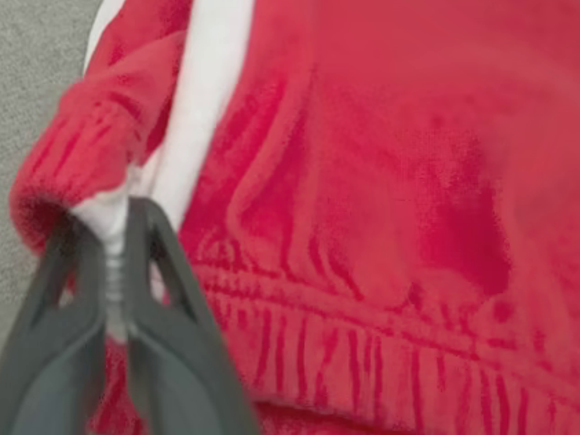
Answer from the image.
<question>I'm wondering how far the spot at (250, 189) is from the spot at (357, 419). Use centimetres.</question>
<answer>4.1 centimeters.</answer>
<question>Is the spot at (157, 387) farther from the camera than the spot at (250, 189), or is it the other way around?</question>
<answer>The spot at (250, 189).</answer>
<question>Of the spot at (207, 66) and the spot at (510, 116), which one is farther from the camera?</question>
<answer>The spot at (510, 116).</answer>
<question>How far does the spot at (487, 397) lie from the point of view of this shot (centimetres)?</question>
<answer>11.6 centimeters.</answer>
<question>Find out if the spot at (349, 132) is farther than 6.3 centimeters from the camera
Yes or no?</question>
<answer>Yes.</answer>
